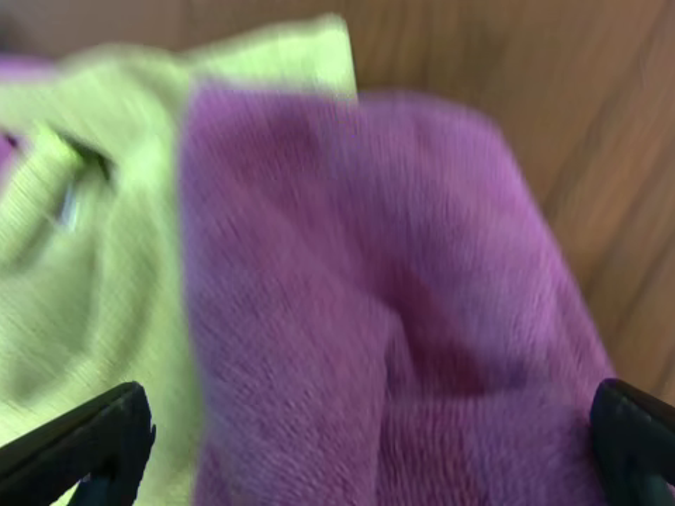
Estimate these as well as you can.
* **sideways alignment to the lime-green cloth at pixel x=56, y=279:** Left 109 millimetres
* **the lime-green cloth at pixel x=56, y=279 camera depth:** 160 millimetres
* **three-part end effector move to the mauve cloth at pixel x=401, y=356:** Right 8 millimetres; up 7 millimetres; forward 12 millimetres
